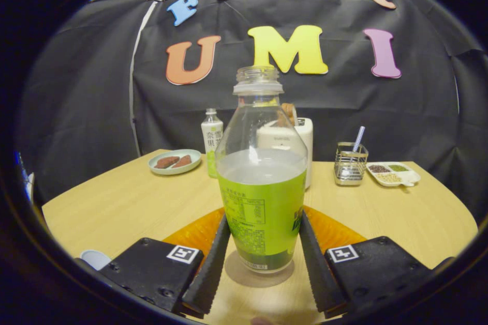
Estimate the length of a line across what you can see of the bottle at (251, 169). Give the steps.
Physical size ≈ 5.5 cm
Edge pixels: (217, 169), (306, 169)
Apparent size = 306 − 217 = 89 px
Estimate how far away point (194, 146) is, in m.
0.754
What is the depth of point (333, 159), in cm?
65.9
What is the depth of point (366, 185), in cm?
37.1
